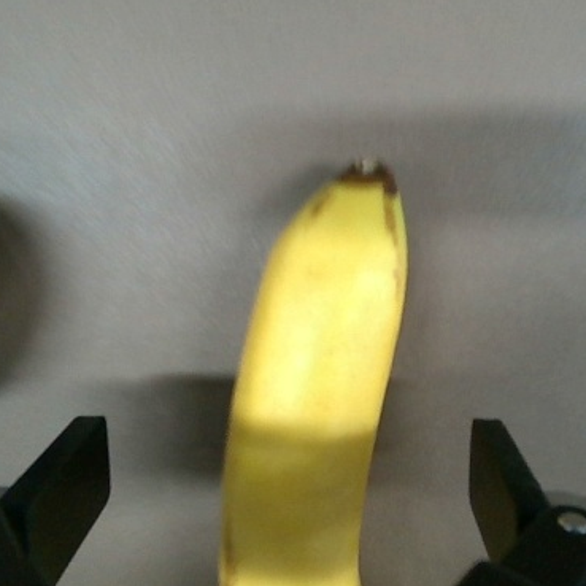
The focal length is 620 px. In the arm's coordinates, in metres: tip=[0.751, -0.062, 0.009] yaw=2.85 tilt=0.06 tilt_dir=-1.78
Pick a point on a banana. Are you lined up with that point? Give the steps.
Banana: pixel (324, 327)
Spot straight below the gripper: (288, 452)
Gap right in the image ≈ 0.010 m
Gap up in the image ≈ 0.039 m
Image right, in the arm's axes = (cos(yaw), sin(yaw)) = (cos(2.85), sin(2.85)) = (-0.958, 0.287)
Image up, in the arm's axes = (-sin(yaw), cos(yaw)) = (-0.287, -0.958)
Move = gap right × image right + gap up × image up = 0.010 × (-0.958, 0.287) + 0.039 × (-0.287, -0.958) = (-0.021, -0.034) m
Target = tip + move = (0.751, -0.062) + (-0.021, -0.034) = (0.730, -0.096) m
Length of the move = √((-0.021)² + (-0.034)²) = 0.040 m
Lined up (within 0.02 m)? 0.040 ≥ 0.02, so no
